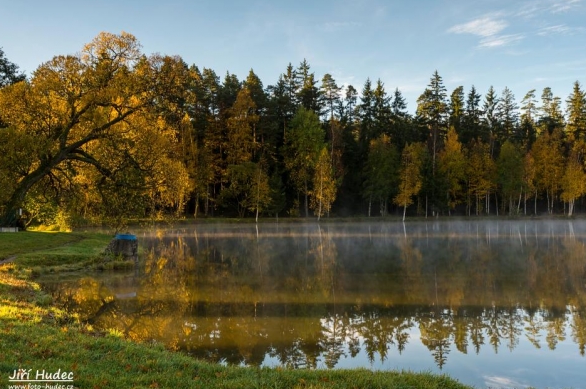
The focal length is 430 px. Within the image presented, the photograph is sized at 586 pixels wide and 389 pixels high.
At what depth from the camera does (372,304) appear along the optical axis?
14.5 meters

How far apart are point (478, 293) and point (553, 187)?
223ft

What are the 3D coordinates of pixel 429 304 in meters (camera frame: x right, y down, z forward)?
(4.63, 3.73, 14.55)

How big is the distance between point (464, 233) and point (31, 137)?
3961cm

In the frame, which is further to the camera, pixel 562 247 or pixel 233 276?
pixel 562 247

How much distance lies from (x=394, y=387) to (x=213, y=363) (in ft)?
11.6

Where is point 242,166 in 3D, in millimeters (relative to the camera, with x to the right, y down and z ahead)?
(-7355, -4075, 62662)

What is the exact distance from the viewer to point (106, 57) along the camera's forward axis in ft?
63.9

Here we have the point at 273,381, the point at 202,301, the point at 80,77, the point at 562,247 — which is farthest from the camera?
the point at 562,247

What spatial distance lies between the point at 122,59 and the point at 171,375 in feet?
55.9

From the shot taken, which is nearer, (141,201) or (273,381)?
(273,381)

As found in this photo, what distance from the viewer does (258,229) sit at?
51.1 metres

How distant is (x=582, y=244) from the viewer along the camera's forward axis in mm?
31839

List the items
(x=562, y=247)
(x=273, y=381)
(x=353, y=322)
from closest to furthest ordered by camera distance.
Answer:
(x=273, y=381)
(x=353, y=322)
(x=562, y=247)

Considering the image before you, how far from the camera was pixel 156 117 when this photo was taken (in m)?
21.7

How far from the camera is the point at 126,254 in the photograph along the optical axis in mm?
24413

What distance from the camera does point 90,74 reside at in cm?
1914

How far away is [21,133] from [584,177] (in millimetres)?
79640

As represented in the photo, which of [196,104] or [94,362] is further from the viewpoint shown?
[196,104]

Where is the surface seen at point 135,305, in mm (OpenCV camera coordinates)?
(-5329, 3756, 14542)

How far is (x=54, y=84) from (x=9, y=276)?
820 cm

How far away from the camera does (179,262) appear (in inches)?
980

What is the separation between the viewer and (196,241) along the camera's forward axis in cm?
3713
